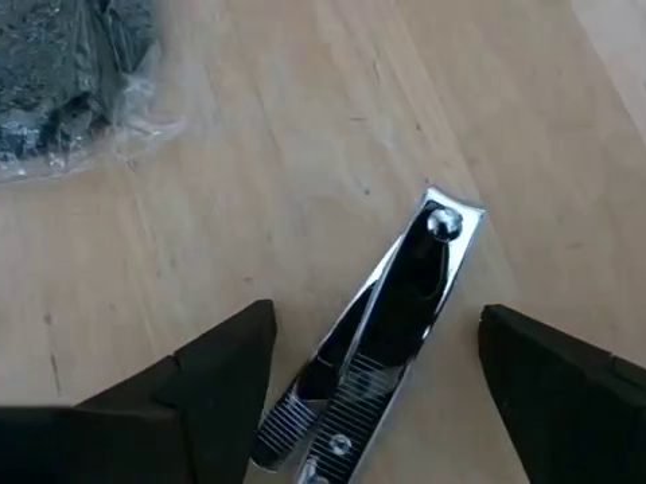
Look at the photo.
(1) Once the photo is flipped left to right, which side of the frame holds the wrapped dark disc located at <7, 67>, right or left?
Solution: right
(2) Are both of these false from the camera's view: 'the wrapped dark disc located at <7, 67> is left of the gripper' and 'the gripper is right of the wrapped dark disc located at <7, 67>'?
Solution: no
